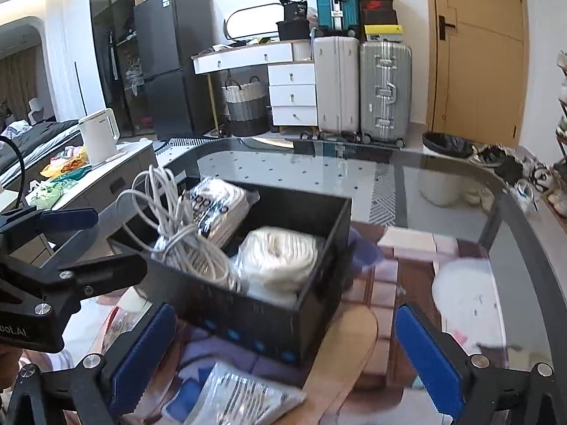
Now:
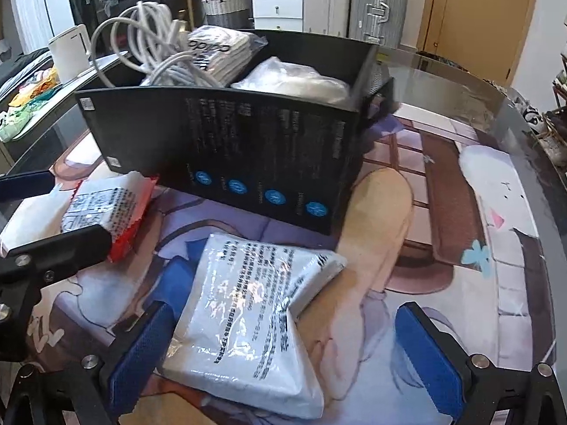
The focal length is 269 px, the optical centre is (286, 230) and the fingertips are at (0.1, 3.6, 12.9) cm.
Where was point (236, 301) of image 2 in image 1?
[225, 414]
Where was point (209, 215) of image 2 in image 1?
[215, 349]
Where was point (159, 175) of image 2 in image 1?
[178, 313]
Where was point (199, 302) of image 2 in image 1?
[201, 410]
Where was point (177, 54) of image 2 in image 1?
[184, 229]
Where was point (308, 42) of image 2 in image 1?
[290, 198]
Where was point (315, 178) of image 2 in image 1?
[283, 340]
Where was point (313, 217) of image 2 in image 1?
[286, 360]
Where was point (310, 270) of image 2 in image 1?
[275, 403]
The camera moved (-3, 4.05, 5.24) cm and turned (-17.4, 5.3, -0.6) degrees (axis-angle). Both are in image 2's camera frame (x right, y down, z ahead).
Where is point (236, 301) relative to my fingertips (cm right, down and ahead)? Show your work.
Match in image 1: (225, 414)
Lens distortion: too large to triangulate
Depth ≈ 11.1 cm
Right of the camera ≈ -2.1 cm
Down from the camera ≈ 3.1 cm
Offset = (right, down, depth) - fingertips = (-2.1, 3.1, 11.1) - (0.1, 3.6, 12.9) = (-2.2, -0.5, -1.8) cm
Is that point where the fingertips would close? maybe
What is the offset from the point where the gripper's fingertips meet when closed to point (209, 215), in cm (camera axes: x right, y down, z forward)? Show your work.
Match in image 1: (215, 349)
Lens distortion: too large to triangulate
Depth ≈ 15.0 cm
Right of the camera = (x - centre x) × depth / focal length = (209 - 286) × 15.0 / 269 = -4.3 cm
Down from the camera = (y - centre y) × depth / focal length = (215 - 230) × 15.0 / 269 = -0.8 cm
Offset = (right, down, depth) - fingertips = (-4.3, -0.8, 15.0) - (0.1, 3.6, 12.9) = (-4.4, -4.4, 2.1) cm
Is that point where the fingertips would close? no
